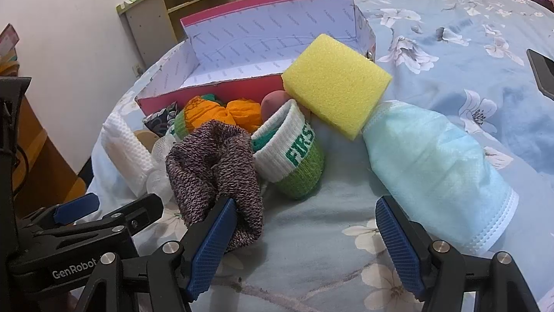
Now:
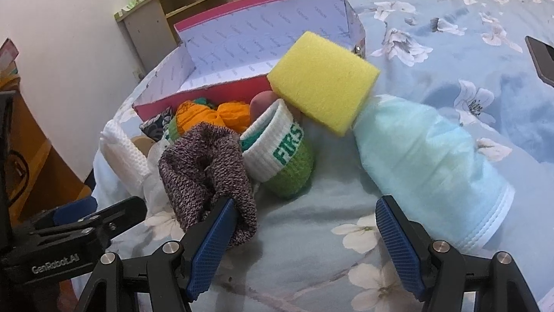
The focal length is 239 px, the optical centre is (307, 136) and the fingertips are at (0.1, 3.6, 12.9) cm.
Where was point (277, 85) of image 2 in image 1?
[291, 86]
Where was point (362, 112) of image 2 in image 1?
[373, 117]
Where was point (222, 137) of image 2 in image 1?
[232, 136]
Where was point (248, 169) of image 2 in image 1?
[259, 170]
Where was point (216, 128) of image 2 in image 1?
[227, 126]
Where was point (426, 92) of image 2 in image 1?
[433, 100]
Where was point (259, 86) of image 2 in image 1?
[267, 85]
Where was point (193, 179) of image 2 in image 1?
[200, 177]
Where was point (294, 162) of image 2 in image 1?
[305, 163]
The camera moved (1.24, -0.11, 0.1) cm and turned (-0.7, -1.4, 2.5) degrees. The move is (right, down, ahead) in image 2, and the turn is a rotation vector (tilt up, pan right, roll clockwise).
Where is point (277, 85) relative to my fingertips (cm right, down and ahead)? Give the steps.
Same point in image 1: (291, 86)
Lens distortion: small
With the camera's turn undone = (291, 86) rotated by (0.7, 1.4, -2.5) degrees = (295, 84)
Shift in x = 295 - 277 = 18 px
Pixels from centre = 295 - 307 = -12 px
Depth = (focal length × move right - pixels from centre × move ahead) / shift = (239 × 1.24 - (-12) × 0.1) / 18 = (296.36 - (-1.2)) / 18 = 297.56 / 18 = 16.5 cm
Right of the camera = (x - centre x) × depth / focal length = (277 - 307) × 16.5 / 239 = -2.1 cm
Down from the camera = (y - centre y) × depth / focal length = (85 - 136) × 16.5 / 239 = -3.5 cm
Offset = (right, down, depth) - fingertips = (-2.1, -3.5, 16.5) - (0.1, 3.6, 12.9) = (-2.2, -7.1, 3.6) cm
Between the fingers? no
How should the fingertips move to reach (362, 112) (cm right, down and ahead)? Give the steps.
Same point in image 1: (373, 117)
Lens distortion: too large to triangulate
Depth by eye ≈ 17.4 cm
Right of the camera = (x - centre x) × depth / focal length = (362 - 307) × 17.4 / 239 = 4.0 cm
Down from the camera = (y - centre y) × depth / focal length = (112 - 136) × 17.4 / 239 = -1.7 cm
Offset = (right, down, depth) - fingertips = (4.0, -1.7, 17.4) - (0.1, 3.6, 12.9) = (3.9, -5.3, 4.5) cm
Between the fingers? no
